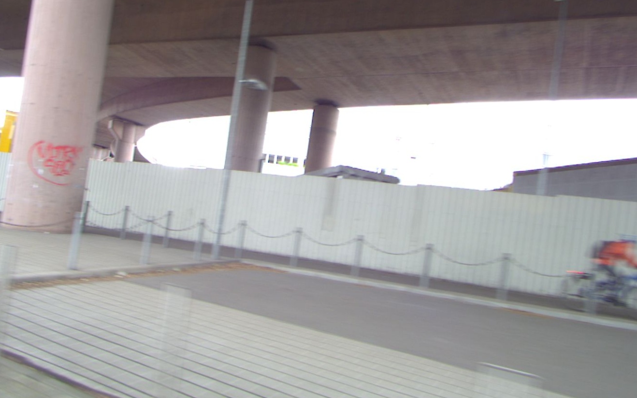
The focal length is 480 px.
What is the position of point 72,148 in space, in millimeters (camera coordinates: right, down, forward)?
(-6691, -1318, 12616)

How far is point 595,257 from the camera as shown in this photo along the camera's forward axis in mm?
10115

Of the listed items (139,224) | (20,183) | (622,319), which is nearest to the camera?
(622,319)

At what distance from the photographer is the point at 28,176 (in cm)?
1209

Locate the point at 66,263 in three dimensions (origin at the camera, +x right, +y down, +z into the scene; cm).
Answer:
(-439, 109, 797)

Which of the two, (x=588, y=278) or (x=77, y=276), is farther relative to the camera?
(x=588, y=278)

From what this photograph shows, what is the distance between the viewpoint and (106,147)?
7693 cm

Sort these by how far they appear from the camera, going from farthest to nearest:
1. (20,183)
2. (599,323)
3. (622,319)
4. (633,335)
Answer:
(20,183) > (622,319) > (599,323) > (633,335)

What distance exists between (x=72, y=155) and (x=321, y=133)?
21.2m

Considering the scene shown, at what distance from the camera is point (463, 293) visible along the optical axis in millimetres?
11093

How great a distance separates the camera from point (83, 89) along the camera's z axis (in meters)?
12.8

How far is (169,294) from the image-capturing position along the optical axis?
716 centimetres

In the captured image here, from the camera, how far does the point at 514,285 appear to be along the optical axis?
1286cm

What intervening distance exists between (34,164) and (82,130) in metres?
1.53

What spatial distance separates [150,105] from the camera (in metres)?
44.3

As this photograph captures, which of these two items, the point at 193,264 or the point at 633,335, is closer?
the point at 633,335

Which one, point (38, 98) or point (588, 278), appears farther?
point (38, 98)

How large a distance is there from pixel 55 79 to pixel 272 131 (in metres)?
60.9

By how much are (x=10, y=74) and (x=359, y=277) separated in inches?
1639

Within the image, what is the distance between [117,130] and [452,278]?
47.1 meters

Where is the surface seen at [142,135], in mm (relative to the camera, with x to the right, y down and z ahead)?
(-20006, -6988, 53378)

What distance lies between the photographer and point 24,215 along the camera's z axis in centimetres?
1200

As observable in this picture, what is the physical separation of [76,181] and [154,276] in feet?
19.5
